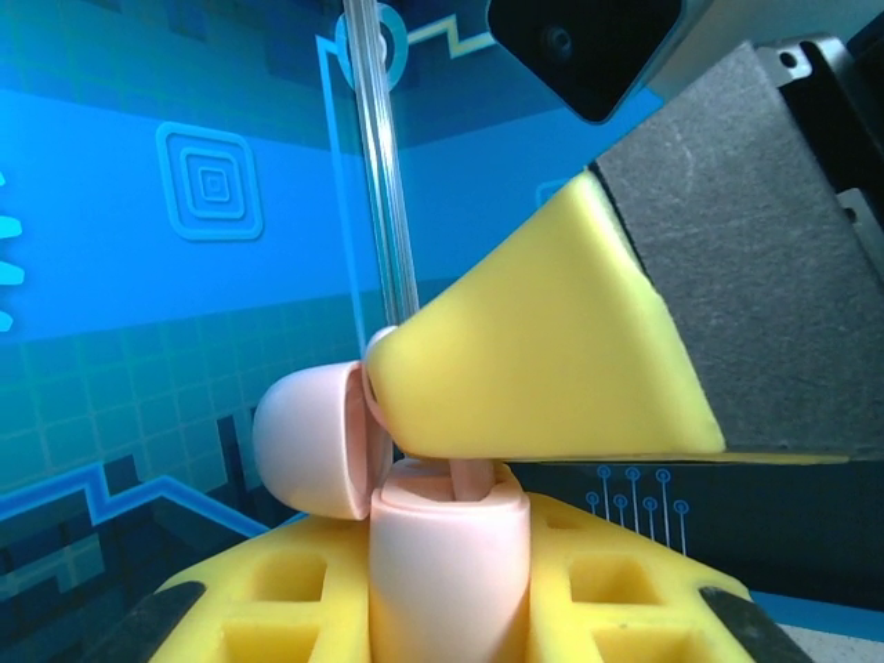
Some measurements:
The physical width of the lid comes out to 1.7 centimetres.
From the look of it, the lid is 7.0 centimetres from the camera.
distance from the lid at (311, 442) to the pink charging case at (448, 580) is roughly 2.4 centimetres
